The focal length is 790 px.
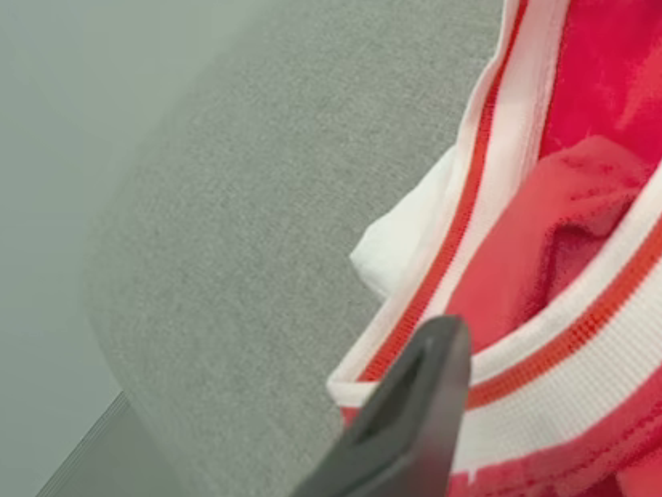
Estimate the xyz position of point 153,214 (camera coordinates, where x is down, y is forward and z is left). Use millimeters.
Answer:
(-16, 430, 80)

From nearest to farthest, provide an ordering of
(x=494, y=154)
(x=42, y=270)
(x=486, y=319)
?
1. (x=486, y=319)
2. (x=494, y=154)
3. (x=42, y=270)

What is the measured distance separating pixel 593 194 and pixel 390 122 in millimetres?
163

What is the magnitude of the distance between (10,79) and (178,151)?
38.0 centimetres

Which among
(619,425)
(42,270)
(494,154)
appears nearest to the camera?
(619,425)

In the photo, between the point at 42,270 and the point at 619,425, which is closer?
the point at 619,425

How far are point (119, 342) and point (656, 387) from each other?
0.320 metres

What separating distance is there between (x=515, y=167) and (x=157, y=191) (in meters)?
0.279

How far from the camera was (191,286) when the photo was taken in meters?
0.371

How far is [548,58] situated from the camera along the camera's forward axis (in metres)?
0.193

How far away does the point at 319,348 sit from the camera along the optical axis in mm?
283

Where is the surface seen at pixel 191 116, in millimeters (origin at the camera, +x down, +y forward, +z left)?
(-69, 465, 68)

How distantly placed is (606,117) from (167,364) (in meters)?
0.234

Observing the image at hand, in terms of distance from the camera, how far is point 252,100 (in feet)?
1.362

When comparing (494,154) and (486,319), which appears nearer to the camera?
(486,319)

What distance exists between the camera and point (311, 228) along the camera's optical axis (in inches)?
12.53

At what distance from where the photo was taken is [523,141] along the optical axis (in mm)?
190

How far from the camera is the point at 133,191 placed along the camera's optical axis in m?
0.459

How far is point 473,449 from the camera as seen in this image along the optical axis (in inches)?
5.42

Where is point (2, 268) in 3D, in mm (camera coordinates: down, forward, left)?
(19, 808, 271)

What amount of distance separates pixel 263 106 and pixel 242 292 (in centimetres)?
10.7

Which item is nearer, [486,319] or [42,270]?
[486,319]

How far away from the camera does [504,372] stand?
0.133m
